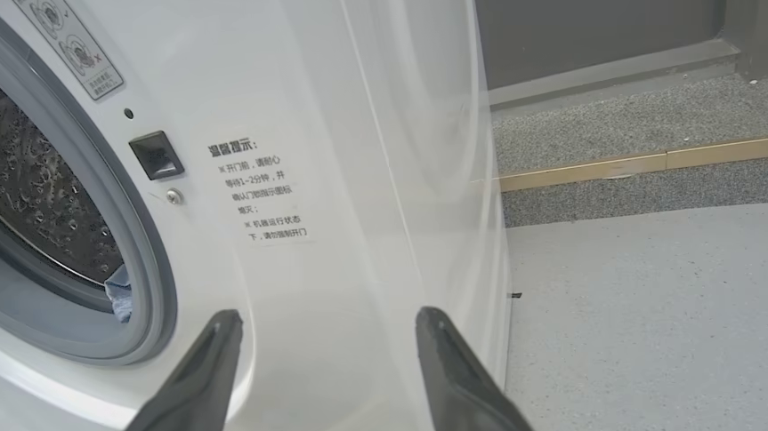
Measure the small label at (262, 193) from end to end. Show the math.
Actual size ≈ 4.9 cm
Edge pixels: (243, 136), (279, 243)
Apparent size = √((279 − 243)² + (243 − 136)²) = 113 px
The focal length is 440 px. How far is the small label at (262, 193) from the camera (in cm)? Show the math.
Depth = focal length × actual size / apparent size = 440 × 4.9 / 113 = 19.1 cm
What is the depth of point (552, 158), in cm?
78.6
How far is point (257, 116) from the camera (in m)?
0.162
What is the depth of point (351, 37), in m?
0.180
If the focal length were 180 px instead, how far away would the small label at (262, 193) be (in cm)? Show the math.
Depth = focal length × actual size / apparent size = 180 × 4.9 / 113 = 7.8 cm
